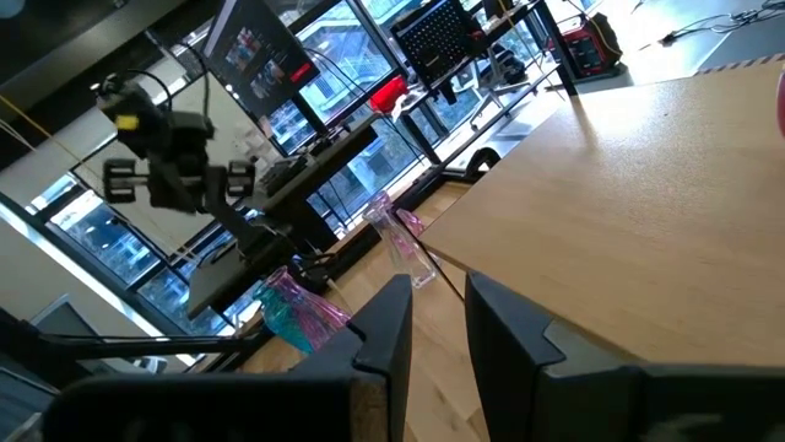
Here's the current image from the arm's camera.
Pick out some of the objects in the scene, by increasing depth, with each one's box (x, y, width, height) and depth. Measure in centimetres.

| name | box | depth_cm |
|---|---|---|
| pink glass vase | [363, 192, 75, 97] | 61.7 |
| black computer monitor | [202, 0, 117, 118] | 124.5 |
| black computer monitor | [390, 0, 87, 90] | 233.8 |
| red object | [370, 75, 38, 38] | 288.9 |
| red object | [546, 14, 75, 65] | 297.5 |

